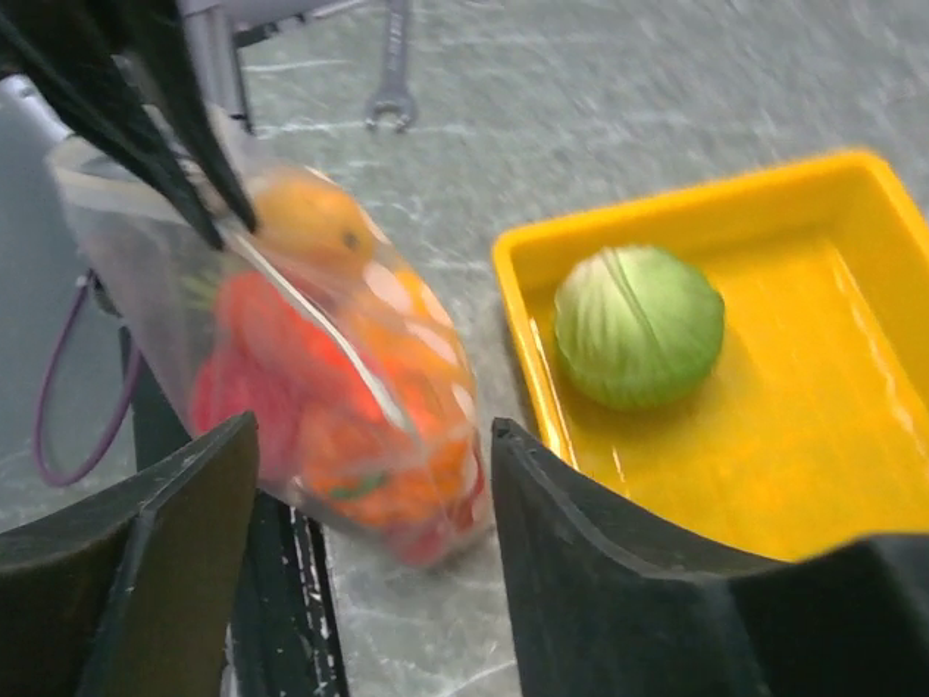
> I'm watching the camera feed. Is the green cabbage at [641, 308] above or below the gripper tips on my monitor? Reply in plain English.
In the picture, the green cabbage at [641, 308] is above the gripper tips.
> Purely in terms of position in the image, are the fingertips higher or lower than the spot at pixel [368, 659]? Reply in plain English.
In the image, the fingertips appear higher than the spot at pixel [368, 659].
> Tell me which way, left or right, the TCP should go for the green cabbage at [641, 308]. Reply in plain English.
It's right for the green cabbage at [641, 308].
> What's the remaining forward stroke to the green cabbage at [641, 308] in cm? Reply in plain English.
16.2 cm or so.
